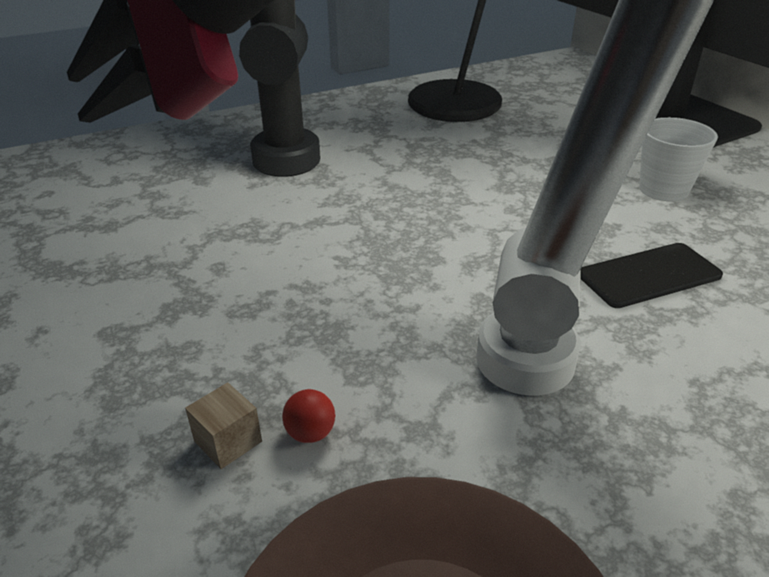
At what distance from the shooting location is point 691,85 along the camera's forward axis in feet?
3.241

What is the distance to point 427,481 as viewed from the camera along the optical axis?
18.53 inches

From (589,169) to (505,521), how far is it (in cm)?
24.6

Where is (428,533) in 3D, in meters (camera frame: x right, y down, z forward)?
(0.030, 0.167, 0.455)

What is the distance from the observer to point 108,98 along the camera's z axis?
510 mm

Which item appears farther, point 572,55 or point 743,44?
point 572,55

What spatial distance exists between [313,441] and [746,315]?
0.443 meters

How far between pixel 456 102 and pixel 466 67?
57mm

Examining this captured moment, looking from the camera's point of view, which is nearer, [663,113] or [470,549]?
[470,549]

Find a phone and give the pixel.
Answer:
[649,274]

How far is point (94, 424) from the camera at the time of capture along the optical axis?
547 millimetres

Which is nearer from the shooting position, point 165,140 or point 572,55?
point 165,140

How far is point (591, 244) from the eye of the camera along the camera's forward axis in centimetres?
50.5

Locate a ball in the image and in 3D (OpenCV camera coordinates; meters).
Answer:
(309,415), at (-0.057, 0.096, 0.505)

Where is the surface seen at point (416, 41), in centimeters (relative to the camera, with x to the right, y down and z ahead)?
(19.2, -148.5, 401.0)

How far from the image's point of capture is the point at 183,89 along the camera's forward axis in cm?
45.3

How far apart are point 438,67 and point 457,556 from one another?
11.458 feet

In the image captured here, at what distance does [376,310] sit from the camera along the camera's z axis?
26.15 inches

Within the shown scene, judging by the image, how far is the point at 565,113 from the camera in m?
1.063
